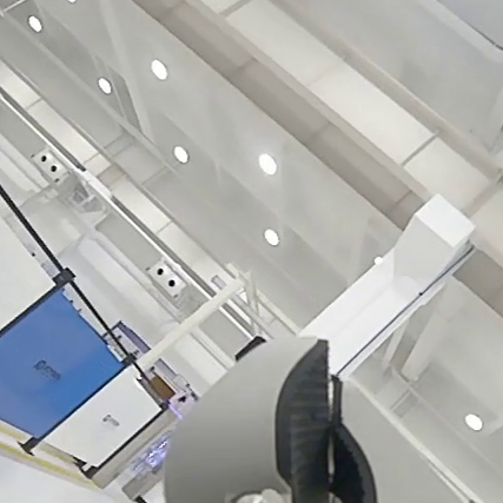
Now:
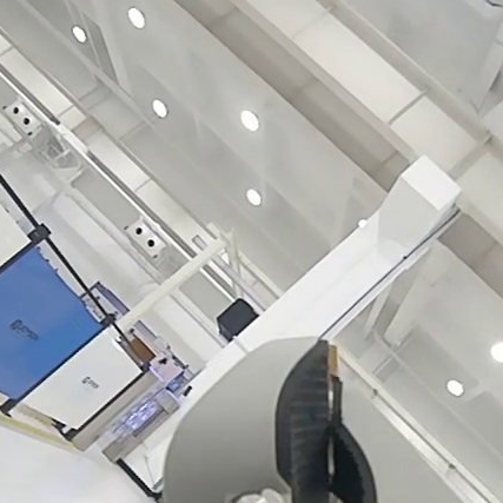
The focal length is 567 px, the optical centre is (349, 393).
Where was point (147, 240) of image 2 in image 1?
[168, 281]
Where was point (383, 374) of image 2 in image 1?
[401, 409]
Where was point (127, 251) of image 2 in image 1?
[149, 291]
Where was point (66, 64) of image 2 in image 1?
[92, 114]
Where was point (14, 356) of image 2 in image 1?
[38, 395]
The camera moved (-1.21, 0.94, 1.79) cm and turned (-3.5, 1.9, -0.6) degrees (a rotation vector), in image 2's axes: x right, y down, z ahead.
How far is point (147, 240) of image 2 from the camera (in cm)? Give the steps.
In image 1: (168, 281)
Lens distortion: small
Corrected for the turn = (168, 281) rotated by (3.5, -1.9, 0.6) degrees = (146, 241)
Disparity in x = 146 - 147 = -1 px, too small to triangulate
Depth: about 692.1 cm
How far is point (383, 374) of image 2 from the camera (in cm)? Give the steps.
In image 1: (401, 409)
Lens distortion: small
Corrected for the turn = (401, 409) rotated by (3.5, -1.9, 0.6) degrees = (382, 375)
Disparity in x = 382 - 383 = -1 px, too small to triangulate
Depth: about 711.9 cm
